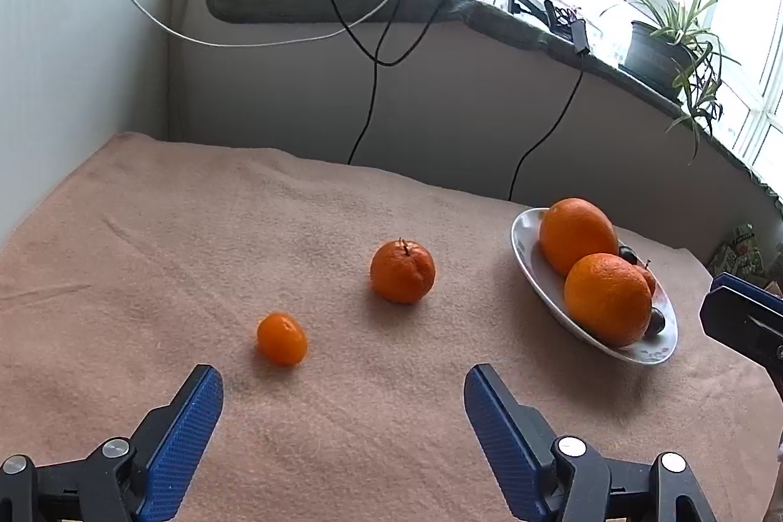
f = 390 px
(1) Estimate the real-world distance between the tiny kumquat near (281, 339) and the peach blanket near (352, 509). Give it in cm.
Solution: 9.0 cm.
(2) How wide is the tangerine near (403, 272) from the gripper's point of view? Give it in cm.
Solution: 4.1 cm.
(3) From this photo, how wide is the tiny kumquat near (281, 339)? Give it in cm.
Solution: 2.9 cm.
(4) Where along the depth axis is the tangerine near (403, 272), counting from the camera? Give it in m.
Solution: 0.231 m.
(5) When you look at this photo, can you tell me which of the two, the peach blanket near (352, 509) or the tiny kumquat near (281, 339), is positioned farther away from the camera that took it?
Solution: The tiny kumquat.
